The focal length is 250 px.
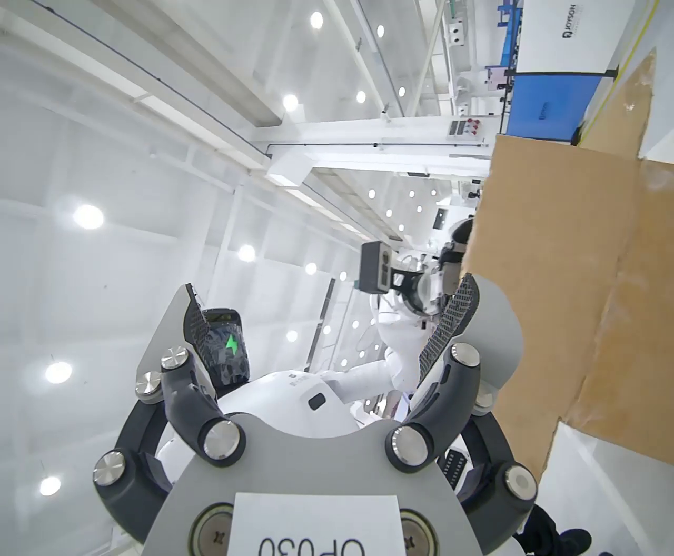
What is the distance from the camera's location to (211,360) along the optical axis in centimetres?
62.9

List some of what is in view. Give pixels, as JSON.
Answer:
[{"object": "box wall", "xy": [568, 315]}]

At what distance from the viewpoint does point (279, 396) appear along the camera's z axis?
1.720ft

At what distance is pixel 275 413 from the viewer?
48.7 cm

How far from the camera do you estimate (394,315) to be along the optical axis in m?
0.45

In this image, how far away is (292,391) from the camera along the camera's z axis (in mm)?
541

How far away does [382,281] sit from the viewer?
332 millimetres

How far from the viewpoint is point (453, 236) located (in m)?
0.29
